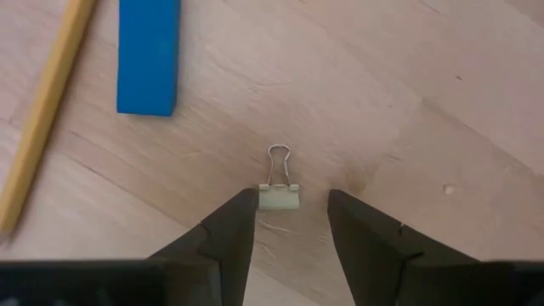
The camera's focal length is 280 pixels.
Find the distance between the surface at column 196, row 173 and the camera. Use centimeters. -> roughly 10.8 cm
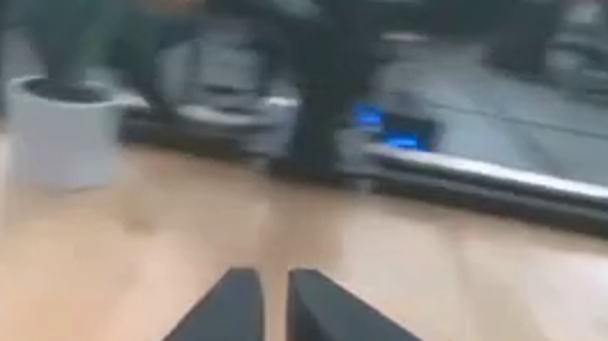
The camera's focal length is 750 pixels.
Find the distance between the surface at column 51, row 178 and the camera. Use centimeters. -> roughly 60.0 cm
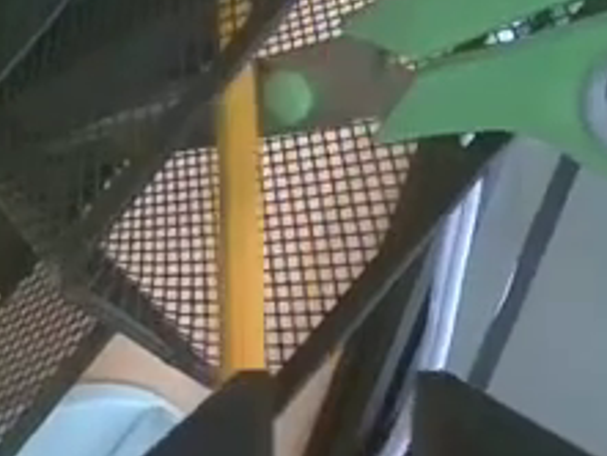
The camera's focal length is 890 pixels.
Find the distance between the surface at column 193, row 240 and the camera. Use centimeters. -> roughly 14.3 cm
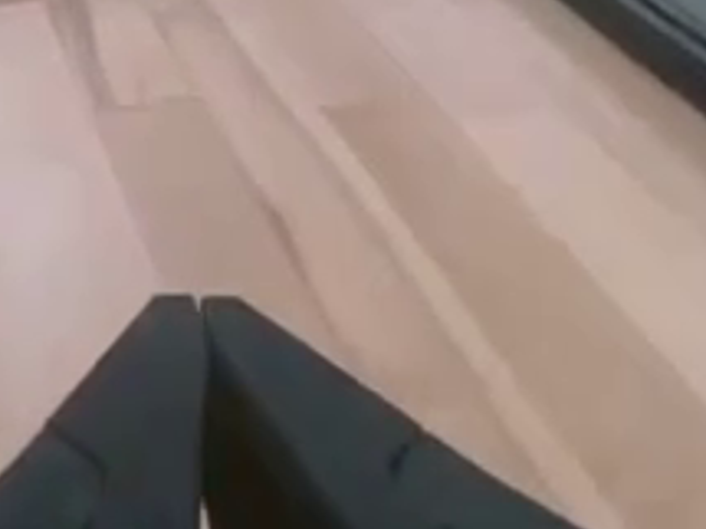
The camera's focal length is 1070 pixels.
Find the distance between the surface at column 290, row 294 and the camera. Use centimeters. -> roughly 36.7 cm
